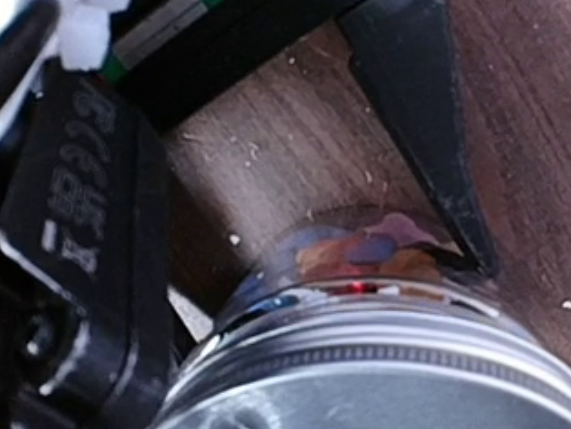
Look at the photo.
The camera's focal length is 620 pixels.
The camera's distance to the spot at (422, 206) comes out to 7.3 inches.
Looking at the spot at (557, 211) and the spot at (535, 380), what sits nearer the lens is the spot at (535, 380).
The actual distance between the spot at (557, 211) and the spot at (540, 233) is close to 0.3 inches.
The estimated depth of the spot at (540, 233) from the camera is 7.2 inches.
